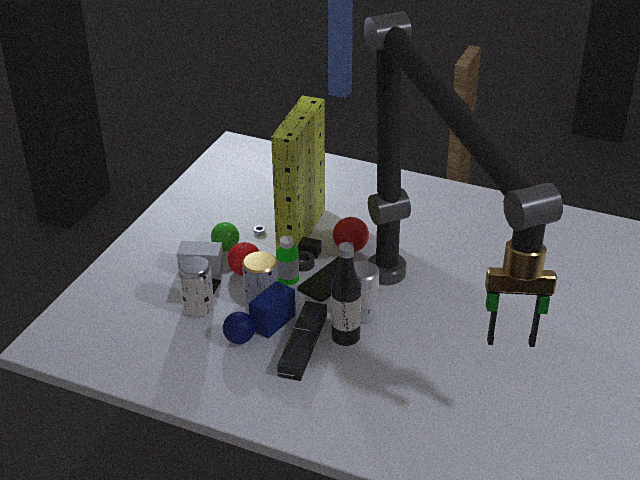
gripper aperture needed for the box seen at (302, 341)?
It measures about 0.05 m.

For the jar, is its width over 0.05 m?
yes

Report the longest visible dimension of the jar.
Roughly 0.13 m.

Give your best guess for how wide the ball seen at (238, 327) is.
The ball seen at (238, 327): about 0.06 m.

